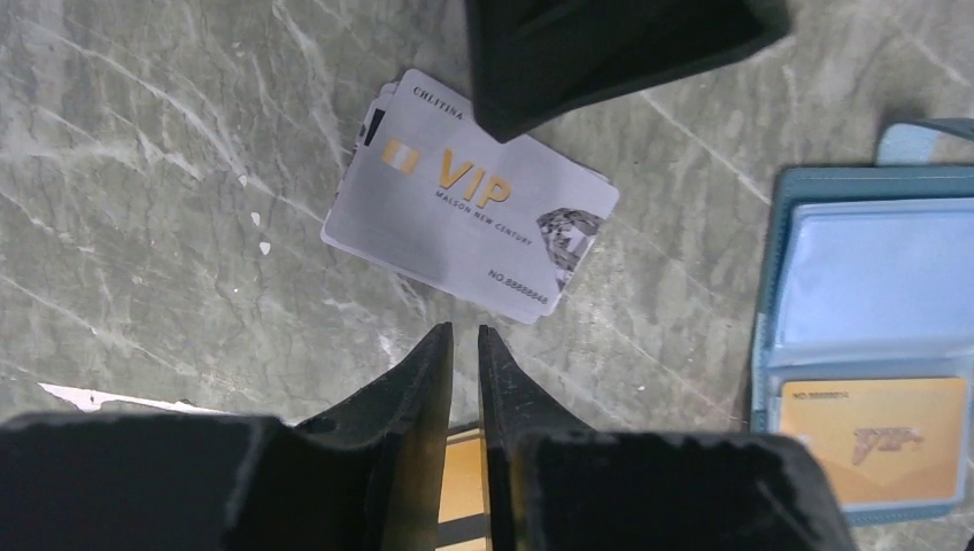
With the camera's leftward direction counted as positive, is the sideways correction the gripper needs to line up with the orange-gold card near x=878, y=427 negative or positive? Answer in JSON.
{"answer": "negative"}
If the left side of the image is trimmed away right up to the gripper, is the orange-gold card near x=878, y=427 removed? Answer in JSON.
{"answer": "no"}
